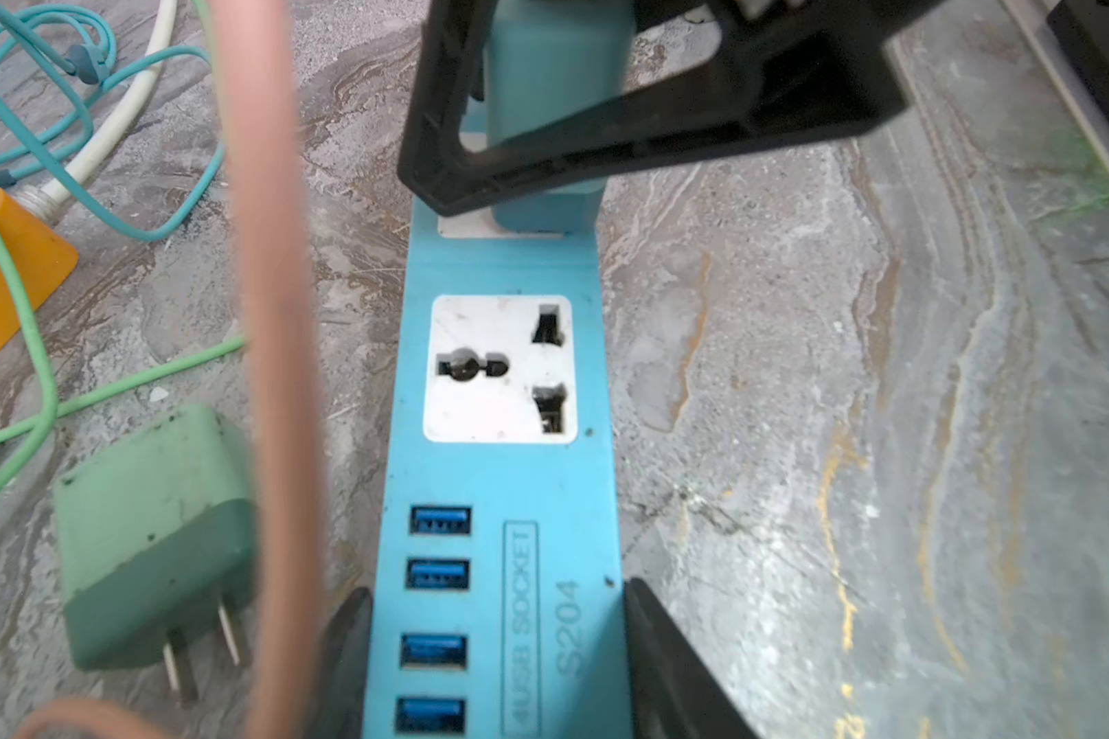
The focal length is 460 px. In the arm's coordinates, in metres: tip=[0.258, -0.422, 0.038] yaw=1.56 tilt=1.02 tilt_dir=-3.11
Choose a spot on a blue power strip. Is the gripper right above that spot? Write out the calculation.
Blue power strip: at (554, 490)
Going straight down, the gripper lands at: (497, 601)
Gap right in the image ≈ 0.013 m
Gap up in the image ≈ 0.018 m
Image right, in the arm's axes = (cos(yaw), sin(yaw)) = (cos(1.56), sin(1.56)) = (0.011, 1.000)
Image up, in the arm's axes = (-sin(yaw), cos(yaw)) = (-1.000, 0.011)
Move = gap right × image right + gap up × image up = 0.013 × (0.011, 1.000) + 0.018 × (-1.000, 0.011) = (-0.018, 0.013) m
New position = tip + move = (0.258, -0.422) + (-0.018, 0.013) = (0.240, -0.409) m
Length of the move = √((-0.018)² + 0.013²) = 0.022 m
Lined up (within 0.02 m)? 0.022 ≥ 0.02, so no
